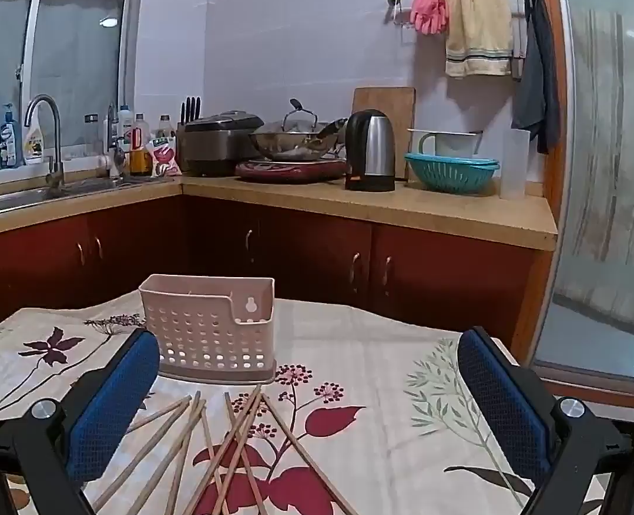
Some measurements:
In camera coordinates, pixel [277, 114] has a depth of 156.9 cm.
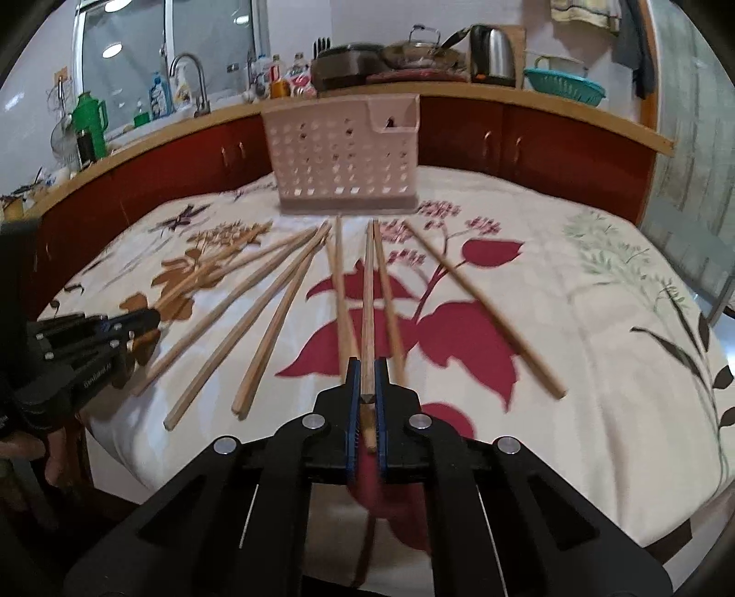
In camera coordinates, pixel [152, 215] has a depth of 48.7 cm.
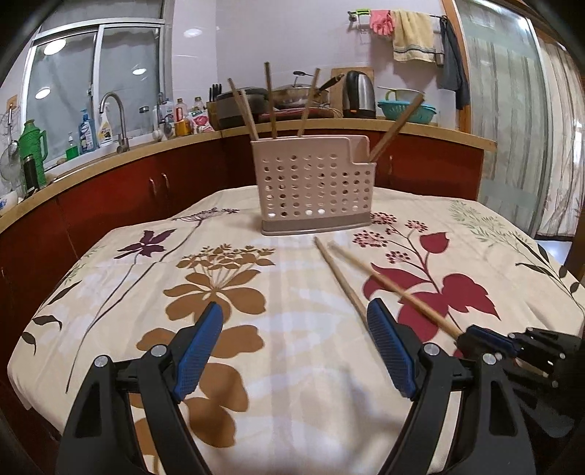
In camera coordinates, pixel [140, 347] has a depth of 16.6 cm.
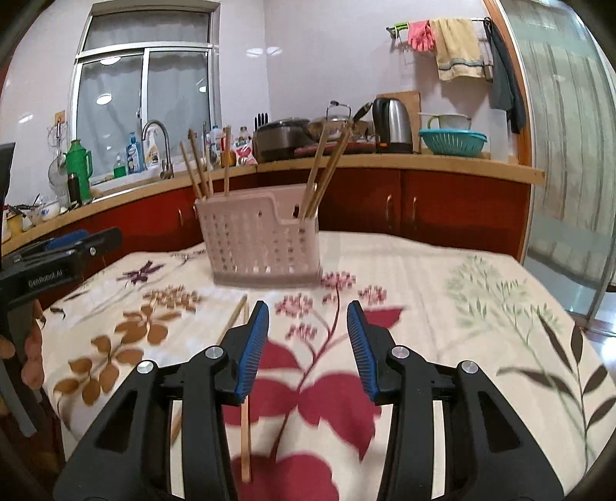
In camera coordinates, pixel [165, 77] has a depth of 116.9 cm.
